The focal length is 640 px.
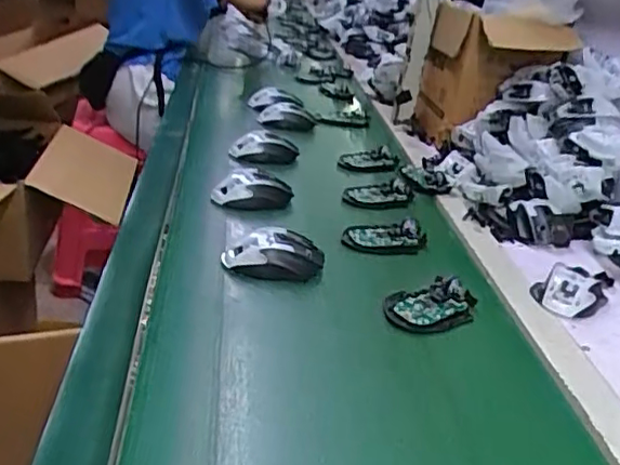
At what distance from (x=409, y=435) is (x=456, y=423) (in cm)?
4.2

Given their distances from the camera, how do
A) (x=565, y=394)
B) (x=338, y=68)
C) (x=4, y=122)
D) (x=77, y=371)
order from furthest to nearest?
1. (x=338, y=68)
2. (x=4, y=122)
3. (x=565, y=394)
4. (x=77, y=371)

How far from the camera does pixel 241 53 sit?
69.43 inches

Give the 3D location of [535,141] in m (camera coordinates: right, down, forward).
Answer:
(0.374, -0.152, 1.070)

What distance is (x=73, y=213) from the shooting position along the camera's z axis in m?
1.840

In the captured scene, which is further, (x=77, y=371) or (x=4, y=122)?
(x=4, y=122)

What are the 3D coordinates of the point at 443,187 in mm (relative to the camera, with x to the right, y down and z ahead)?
(224, -76, 1085)

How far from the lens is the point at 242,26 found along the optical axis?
187.1 cm

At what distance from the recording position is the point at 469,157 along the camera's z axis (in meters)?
1.131

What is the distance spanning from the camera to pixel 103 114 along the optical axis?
1752 millimetres

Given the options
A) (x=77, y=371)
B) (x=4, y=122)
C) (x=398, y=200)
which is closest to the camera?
(x=77, y=371)

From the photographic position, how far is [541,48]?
1104 mm

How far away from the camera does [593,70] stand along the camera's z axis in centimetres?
102.8

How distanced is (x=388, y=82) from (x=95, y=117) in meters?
0.822

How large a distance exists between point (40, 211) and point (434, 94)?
2.741 feet

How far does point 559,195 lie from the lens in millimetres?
1014

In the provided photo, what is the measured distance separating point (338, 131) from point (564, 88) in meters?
0.440

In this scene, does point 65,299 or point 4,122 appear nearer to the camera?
point 4,122

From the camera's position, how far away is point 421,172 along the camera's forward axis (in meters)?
1.116

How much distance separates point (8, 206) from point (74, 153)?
289 millimetres

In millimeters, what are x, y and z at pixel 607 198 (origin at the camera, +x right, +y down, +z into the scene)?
(466, -53, 1010)

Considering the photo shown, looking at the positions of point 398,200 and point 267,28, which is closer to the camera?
point 398,200

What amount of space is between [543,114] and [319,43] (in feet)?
4.100
